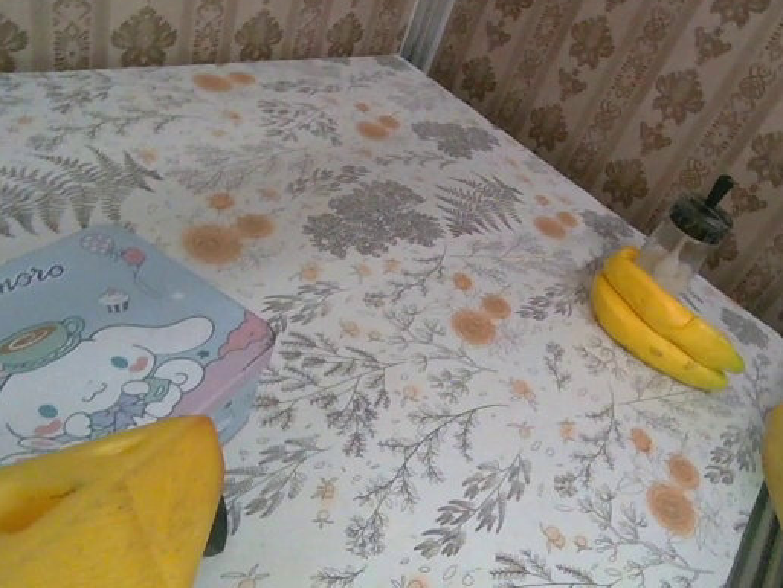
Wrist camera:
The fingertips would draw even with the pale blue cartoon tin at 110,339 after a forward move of 6.4 inches.
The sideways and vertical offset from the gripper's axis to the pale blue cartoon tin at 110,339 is 7.2 inches to the left and 4.1 inches down.
